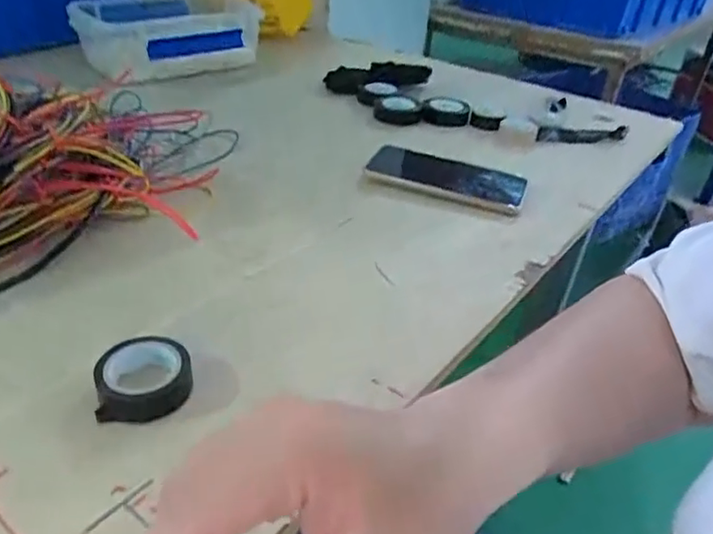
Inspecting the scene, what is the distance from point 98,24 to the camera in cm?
76.7

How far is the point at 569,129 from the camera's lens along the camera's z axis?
79.9 centimetres

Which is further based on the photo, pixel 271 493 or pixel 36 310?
pixel 36 310

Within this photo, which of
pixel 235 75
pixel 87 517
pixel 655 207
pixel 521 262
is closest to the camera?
pixel 87 517

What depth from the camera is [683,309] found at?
0.998ft

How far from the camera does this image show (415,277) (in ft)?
1.622

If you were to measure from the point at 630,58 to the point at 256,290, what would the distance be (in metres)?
1.236

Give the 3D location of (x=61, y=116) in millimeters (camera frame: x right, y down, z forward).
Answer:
(-227, -116, 446)

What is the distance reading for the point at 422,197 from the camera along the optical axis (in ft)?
1.949

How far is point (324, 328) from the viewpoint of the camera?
0.455 meters

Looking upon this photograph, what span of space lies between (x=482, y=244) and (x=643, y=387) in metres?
0.251

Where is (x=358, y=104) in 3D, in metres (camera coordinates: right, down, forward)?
(0.002, -0.231, 0.850)

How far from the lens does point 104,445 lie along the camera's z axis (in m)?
0.320

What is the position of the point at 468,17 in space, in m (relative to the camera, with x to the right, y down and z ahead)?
(0.306, -0.684, 1.658)

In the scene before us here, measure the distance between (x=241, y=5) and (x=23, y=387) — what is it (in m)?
0.723

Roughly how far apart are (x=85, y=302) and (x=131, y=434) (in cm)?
13.0

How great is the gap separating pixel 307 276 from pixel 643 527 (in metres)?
0.310

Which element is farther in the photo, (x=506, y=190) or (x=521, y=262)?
(x=506, y=190)

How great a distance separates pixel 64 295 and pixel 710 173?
2347mm

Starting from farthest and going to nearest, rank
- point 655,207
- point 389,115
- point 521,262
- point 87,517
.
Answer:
1. point 655,207
2. point 389,115
3. point 521,262
4. point 87,517

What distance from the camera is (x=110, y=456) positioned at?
0.315 meters

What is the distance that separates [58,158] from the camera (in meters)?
0.459

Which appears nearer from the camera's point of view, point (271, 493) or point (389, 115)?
point (271, 493)
